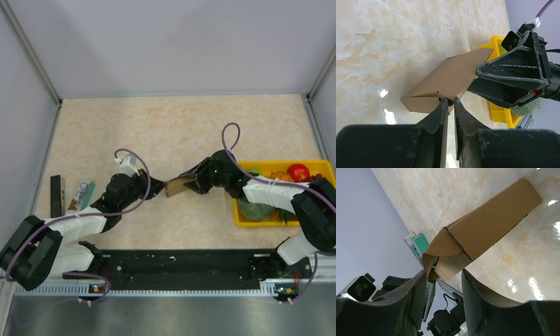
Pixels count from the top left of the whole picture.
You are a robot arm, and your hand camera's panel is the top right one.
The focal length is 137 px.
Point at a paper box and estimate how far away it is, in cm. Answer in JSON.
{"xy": [448, 78], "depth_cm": 18.6}
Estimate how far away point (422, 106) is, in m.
0.181
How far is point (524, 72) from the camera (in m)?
0.181
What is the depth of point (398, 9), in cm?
21.8
